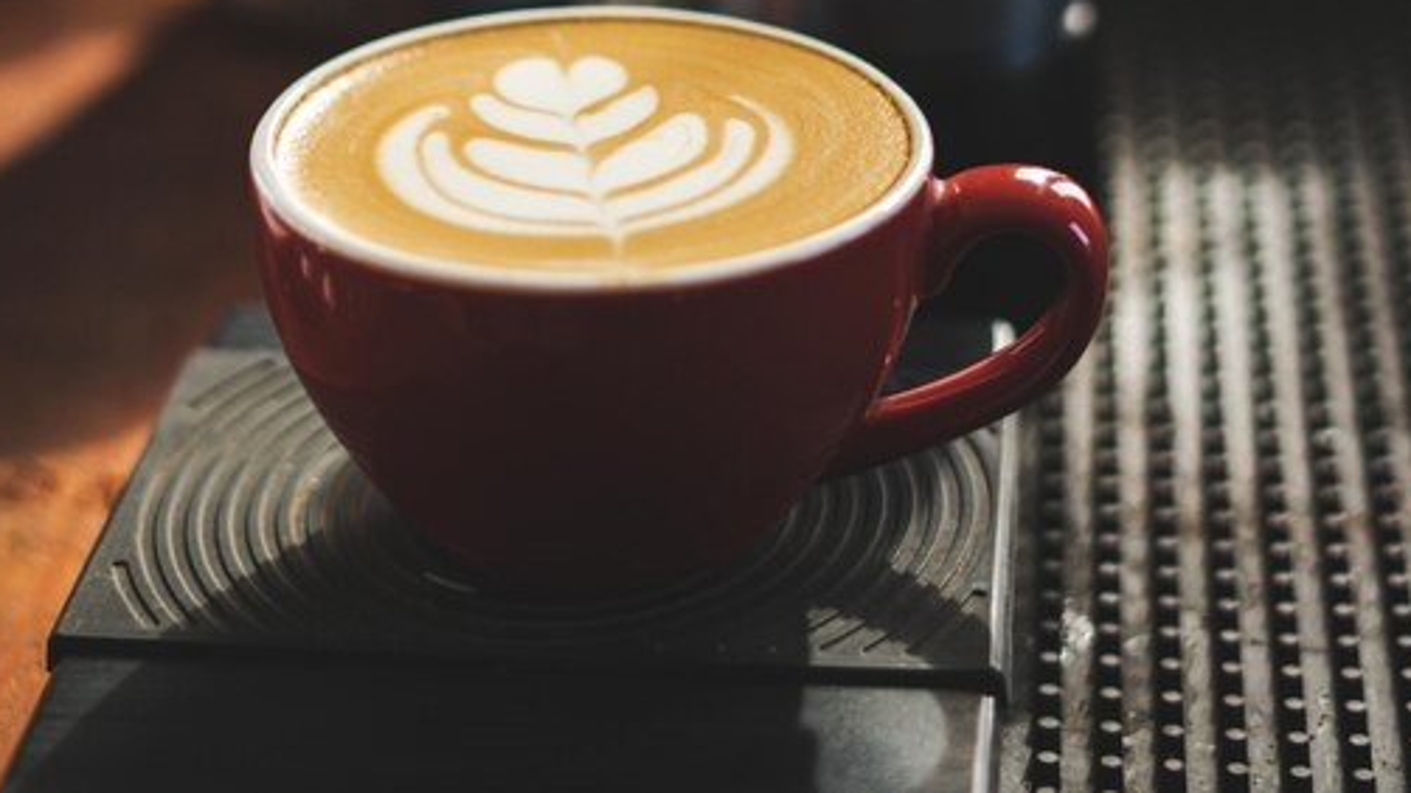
The red ceramic cup at (656,372) measures 11 centimeters across.
From where the picture was taken, the rim of cup at (577,279) is about 39 centimeters away.
The breadth of the cup handle is about 3 centimeters.
At full length, the cup handle measures close to 5 centimeters.
